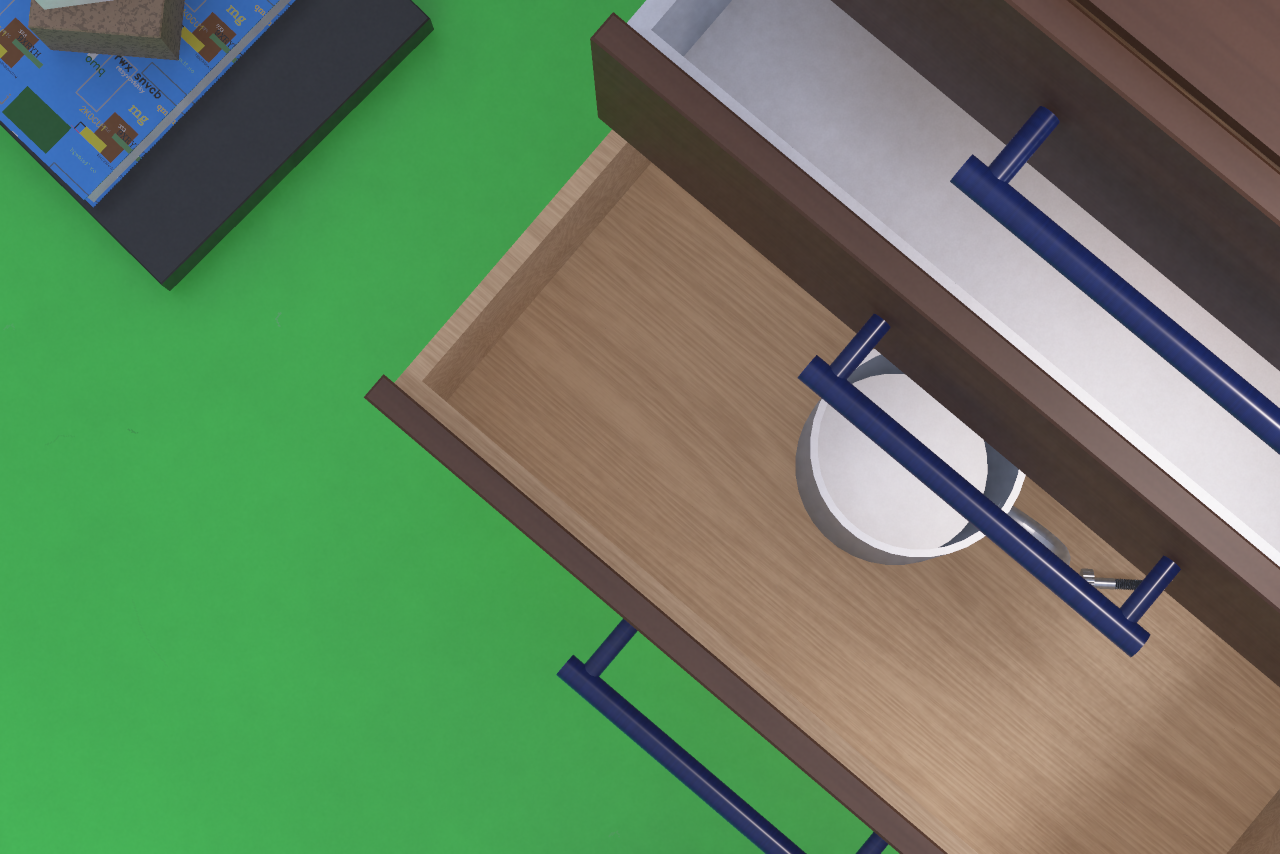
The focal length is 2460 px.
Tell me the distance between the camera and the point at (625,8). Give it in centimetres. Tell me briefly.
The camera is 124.9 cm from the point at (625,8).

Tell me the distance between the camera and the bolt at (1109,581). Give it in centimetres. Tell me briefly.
The camera is 106.6 cm from the bolt at (1109,581).

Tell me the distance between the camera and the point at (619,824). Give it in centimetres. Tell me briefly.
The camera is 121.4 cm from the point at (619,824).

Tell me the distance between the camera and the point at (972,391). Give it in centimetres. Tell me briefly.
The camera is 87.3 cm from the point at (972,391).

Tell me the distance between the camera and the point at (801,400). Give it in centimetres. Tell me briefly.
The camera is 108.2 cm from the point at (801,400).

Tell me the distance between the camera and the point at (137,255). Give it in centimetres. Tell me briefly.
The camera is 121.5 cm from the point at (137,255).

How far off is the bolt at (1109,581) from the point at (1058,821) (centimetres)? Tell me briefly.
My estimate is 10.6 cm.

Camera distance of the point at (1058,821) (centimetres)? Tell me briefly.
Looks like 106.6 cm.

